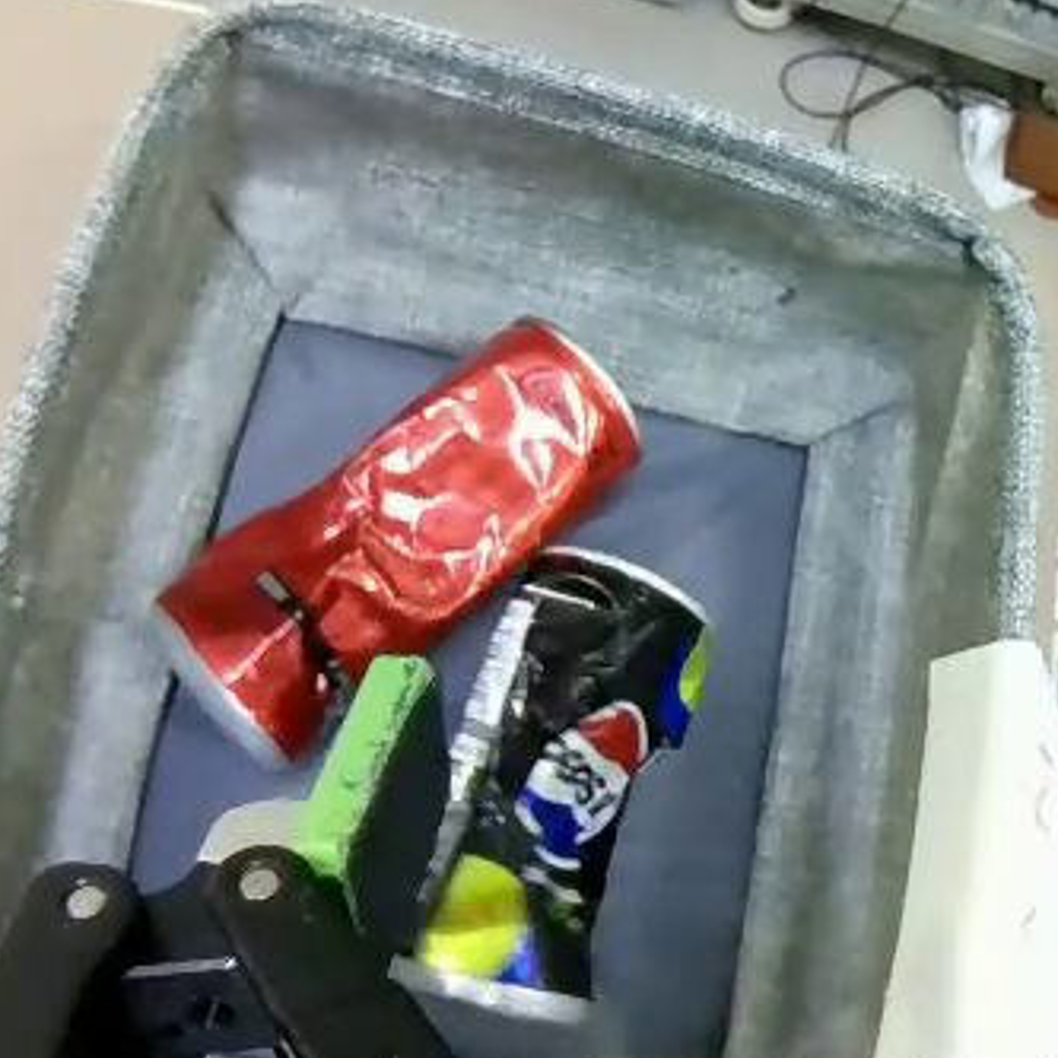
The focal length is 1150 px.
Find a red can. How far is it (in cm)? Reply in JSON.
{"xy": [405, 529], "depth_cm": 26.6}
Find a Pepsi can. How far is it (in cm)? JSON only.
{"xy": [563, 760], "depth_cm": 25.9}
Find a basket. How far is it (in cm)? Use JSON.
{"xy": [46, 557], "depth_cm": 22.8}
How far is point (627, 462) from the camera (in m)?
0.293
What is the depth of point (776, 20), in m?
1.511
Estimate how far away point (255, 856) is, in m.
0.097
